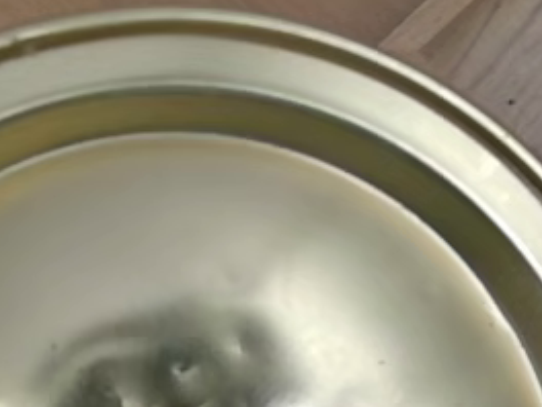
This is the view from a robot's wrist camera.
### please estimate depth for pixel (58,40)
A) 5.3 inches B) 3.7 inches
A

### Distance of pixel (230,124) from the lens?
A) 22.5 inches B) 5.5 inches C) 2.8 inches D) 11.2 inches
B

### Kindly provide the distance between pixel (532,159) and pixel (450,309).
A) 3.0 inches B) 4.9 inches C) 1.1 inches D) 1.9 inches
C

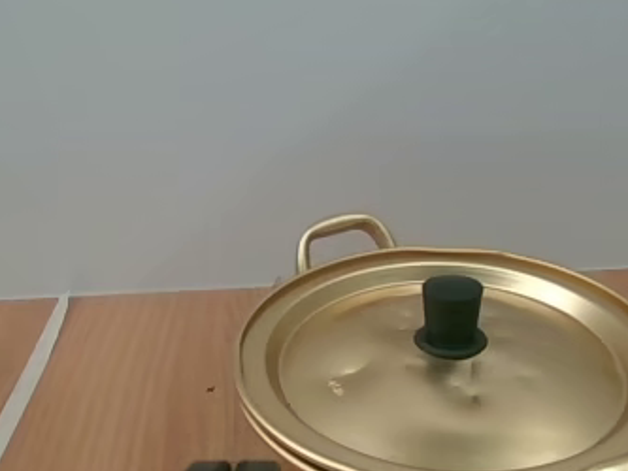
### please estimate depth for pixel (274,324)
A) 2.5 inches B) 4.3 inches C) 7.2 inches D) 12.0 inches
D

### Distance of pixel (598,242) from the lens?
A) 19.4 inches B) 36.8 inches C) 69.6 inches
A

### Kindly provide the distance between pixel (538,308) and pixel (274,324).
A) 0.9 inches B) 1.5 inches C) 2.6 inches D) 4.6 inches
D

